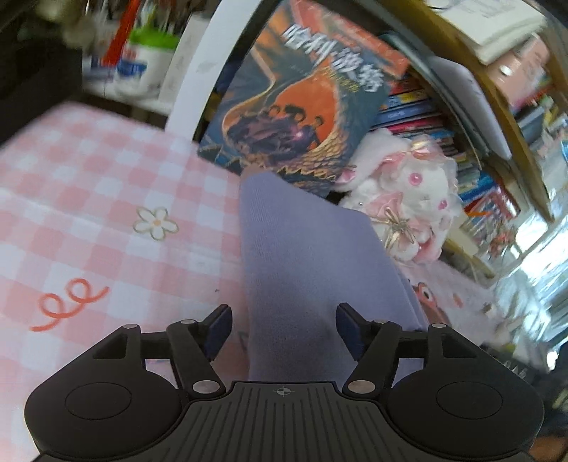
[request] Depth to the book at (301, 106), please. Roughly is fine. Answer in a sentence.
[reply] The book at (301, 106) is at a depth of 26 cm.
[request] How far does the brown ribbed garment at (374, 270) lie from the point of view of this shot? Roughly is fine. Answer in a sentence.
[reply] I don't see a brown ribbed garment.
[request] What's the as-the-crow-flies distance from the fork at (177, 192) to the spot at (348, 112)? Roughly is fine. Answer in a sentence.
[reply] I can't answer that: there isn't a fork in the photo.
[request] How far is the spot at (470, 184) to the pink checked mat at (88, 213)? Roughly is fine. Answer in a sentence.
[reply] The 3D distance between the spot at (470, 184) and the pink checked mat at (88, 213) comes to 67 cm.
